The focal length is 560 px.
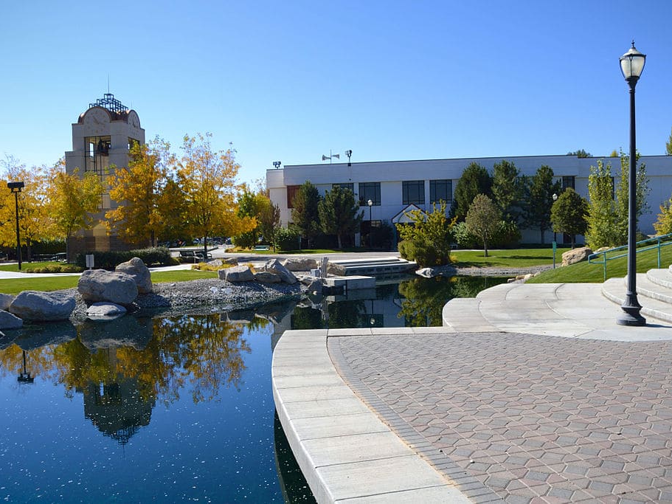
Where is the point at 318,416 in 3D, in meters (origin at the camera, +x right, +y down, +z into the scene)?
(-0.18, 1.70, 5.81)

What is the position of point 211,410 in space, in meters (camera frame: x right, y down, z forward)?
(-1.76, 2.24, 7.97)

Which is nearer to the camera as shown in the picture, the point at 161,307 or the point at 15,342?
the point at 15,342

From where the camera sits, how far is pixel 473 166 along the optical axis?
51.1m

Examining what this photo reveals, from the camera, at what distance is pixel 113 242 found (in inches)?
1368

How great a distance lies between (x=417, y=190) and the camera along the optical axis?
176 feet

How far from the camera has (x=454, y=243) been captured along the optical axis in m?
47.8

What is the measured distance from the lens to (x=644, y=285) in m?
13.8

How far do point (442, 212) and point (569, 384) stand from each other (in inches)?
1071

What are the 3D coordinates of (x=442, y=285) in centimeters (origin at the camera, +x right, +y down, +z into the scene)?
(483, 151, 2552)

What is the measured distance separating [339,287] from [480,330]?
1368cm

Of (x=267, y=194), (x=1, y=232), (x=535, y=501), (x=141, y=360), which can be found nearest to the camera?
(x=535, y=501)

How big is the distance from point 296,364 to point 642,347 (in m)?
5.30

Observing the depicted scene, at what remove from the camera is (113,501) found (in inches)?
211

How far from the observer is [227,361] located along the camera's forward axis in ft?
36.2

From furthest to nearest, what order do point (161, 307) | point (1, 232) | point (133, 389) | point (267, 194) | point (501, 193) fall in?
point (267, 194), point (501, 193), point (1, 232), point (161, 307), point (133, 389)

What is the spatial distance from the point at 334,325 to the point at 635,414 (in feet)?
32.6

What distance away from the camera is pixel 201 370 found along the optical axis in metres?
10.3

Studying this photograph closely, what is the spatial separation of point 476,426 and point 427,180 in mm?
49253

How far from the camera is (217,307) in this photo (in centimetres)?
1950

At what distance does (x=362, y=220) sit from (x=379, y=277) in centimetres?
2372

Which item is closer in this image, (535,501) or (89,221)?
(535,501)

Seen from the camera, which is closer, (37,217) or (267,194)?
(37,217)
